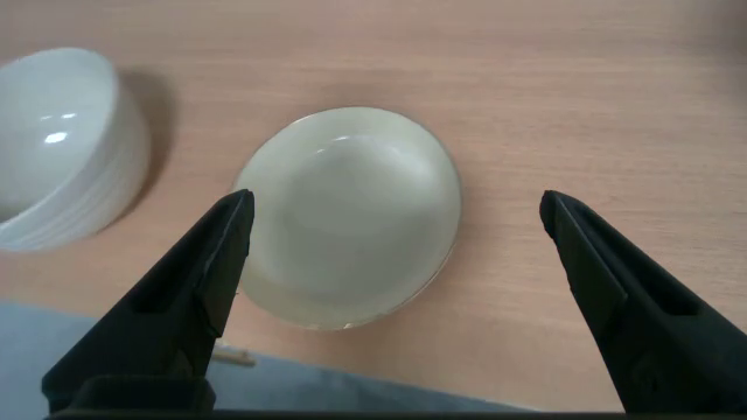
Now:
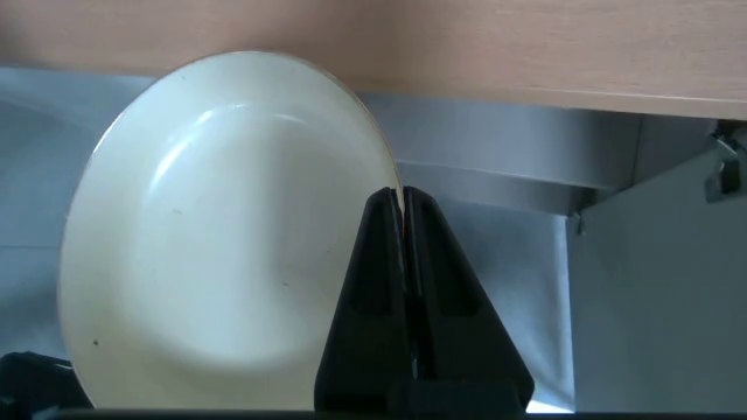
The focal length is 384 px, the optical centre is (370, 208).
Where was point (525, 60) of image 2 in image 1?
[554, 365]
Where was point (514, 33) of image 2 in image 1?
[540, 336]
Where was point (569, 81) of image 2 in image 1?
[598, 392]
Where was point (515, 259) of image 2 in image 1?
out of view
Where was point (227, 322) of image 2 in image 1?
out of view
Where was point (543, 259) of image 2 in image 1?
out of view
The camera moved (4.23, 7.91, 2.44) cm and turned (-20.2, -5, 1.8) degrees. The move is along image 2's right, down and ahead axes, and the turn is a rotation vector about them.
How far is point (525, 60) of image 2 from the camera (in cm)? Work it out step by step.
In image 1: (554, 365)
Lens distortion: small
With the camera's turn undone = (554, 365) rotated by (20.2, 5, -1.8) degrees = (584, 219)
Disparity in y = 219 - 60 = 159 px
Pixels from centre = 219 - 208 = 11 px
Depth = (focal length * move down - pixels from centre * move ahead) / disparity = (384 * 7.91 - 11 * 2.44) / 159 = (3037.44 - 26.84) / 159 = 3010.6 / 159 = 18.9 cm
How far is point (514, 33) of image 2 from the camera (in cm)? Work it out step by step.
In image 1: (540, 336)
Lens distortion: small
With the camera's turn undone = (540, 336) rotated by (20.2, 5, -1.8) degrees = (574, 193)
Disparity in y = 193 - 33 = 160 px
Pixels from centre = 193 - 208 = -15 px
Depth = (focal length * move down - pixels from centre * move ahead) / disparity = (384 * 7.91 - (-15) * 2.44) / 160 = (3037.44 - (-36.6)) / 160 = 3074.04 / 160 = 19.2 cm
